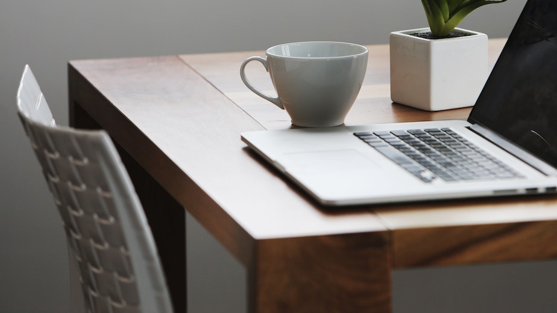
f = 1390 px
Looking at this photo, what's the depth of the spacebar key? I need it in cm.
119.6 centimetres
Tell me the distance between the laptop keyboard at (437,154) and the white square planter at (437,69). I need it in cm.
21.3 centimetres
In three-dimensional space, how far apart are the surface at (460,204) and the spacebar key at (405,163)? I need it in cm.
8.9 centimetres
Could you figure out which of the laptop keyboard and the white square planter is farther away?
the white square planter
Which object lies further away from the lens, the surface at (460,204) or the white ceramic mug?
the white ceramic mug
What depth would a depth sensor at the camera report for the laptop? I need it in cm.
130.7 centimetres
Determine whether the surface at (292,233) is positioned at a distance of less than 300 centimetres from the camera. True or false?
true
